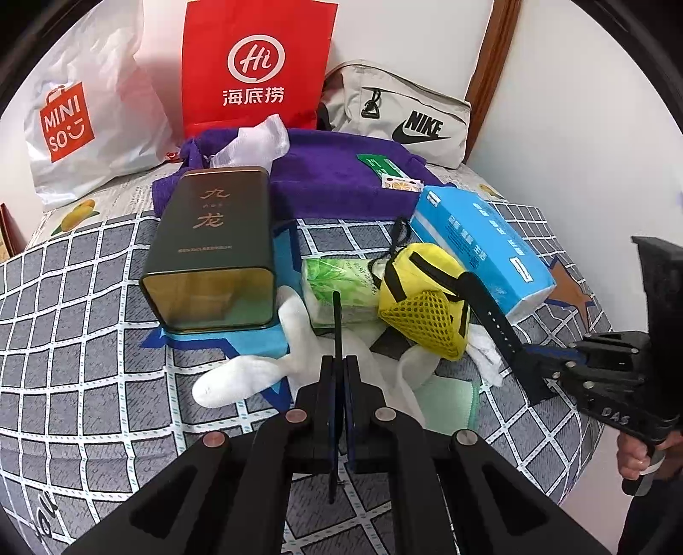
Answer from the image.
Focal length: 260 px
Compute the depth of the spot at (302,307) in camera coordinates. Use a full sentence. The camera sees the spot at (302,307) at a depth of 0.172 meters.
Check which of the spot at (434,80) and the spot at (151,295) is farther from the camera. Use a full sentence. Between the spot at (434,80) and the spot at (151,295), the greater distance from the camera belongs to the spot at (434,80).
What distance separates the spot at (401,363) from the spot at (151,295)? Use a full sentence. The distance separating the spot at (401,363) and the spot at (151,295) is roughly 0.157 meters.
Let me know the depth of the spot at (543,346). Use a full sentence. The spot at (543,346) has a depth from the camera of 0.155 meters.
